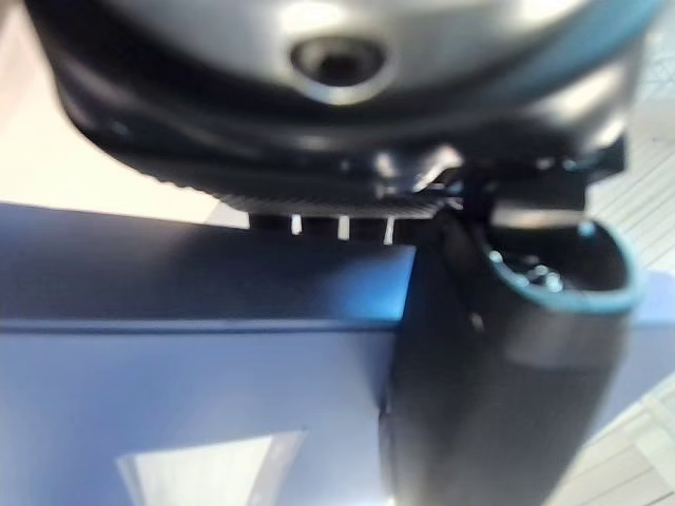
1. How far is the surface at (124, 276) located from the surface at (104, 436), in centimeters?
3.8
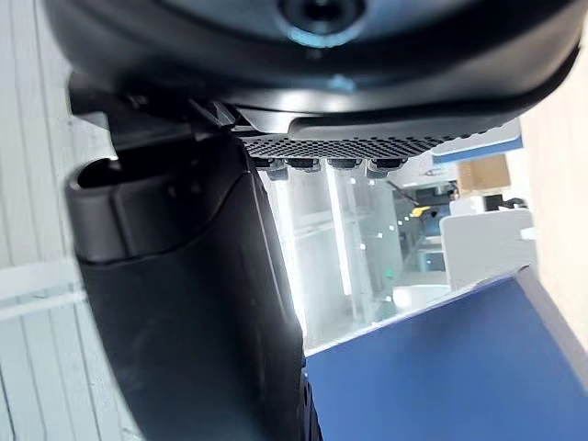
2. How far is the surface at (394, 42) located from the surface at (229, 248), in centimeters?
4.7
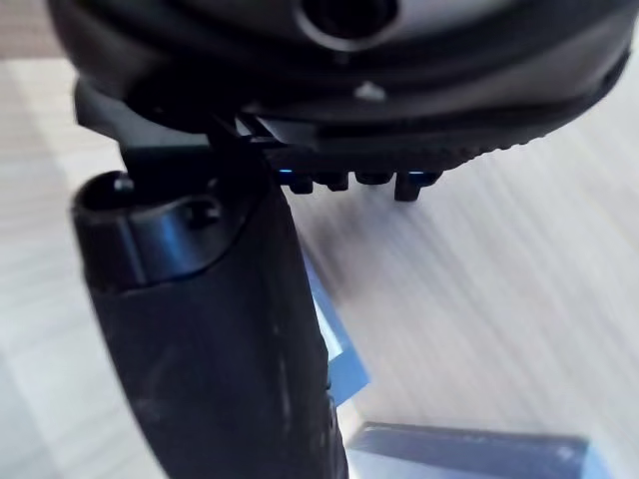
3. How far is the surface at (534, 135) located from the surface at (221, 431), in centimeters?
8.7
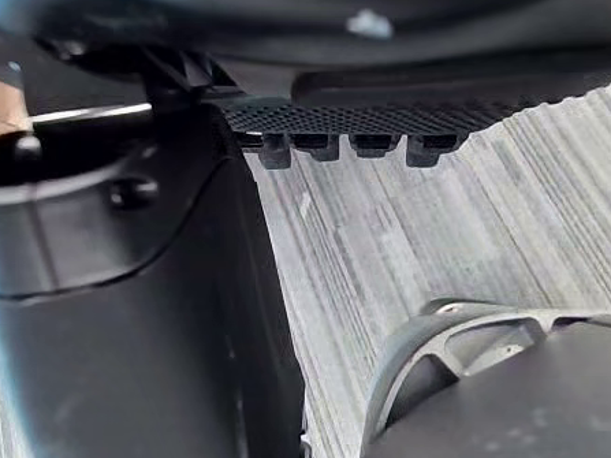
4. How far is the surface at (274, 401) located from the surface at (494, 171), in centimeters?
60.6
